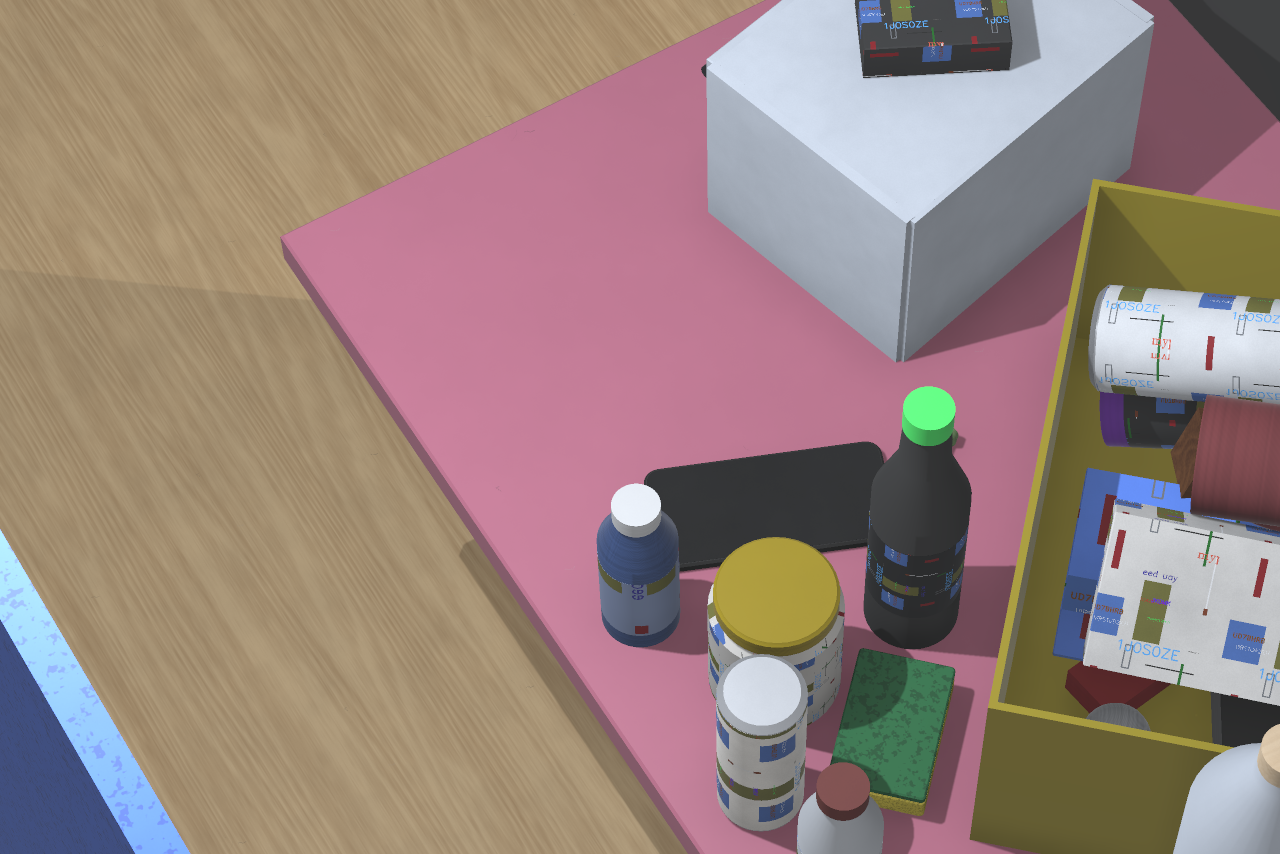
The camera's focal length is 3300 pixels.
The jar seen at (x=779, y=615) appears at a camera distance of 6.4 feet.
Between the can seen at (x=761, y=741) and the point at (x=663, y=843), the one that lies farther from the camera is the point at (x=663, y=843).
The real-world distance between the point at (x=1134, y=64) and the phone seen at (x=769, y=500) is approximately 1.2 feet.
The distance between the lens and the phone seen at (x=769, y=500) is 7.0 feet.
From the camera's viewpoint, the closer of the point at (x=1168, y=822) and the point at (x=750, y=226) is the point at (x=1168, y=822).
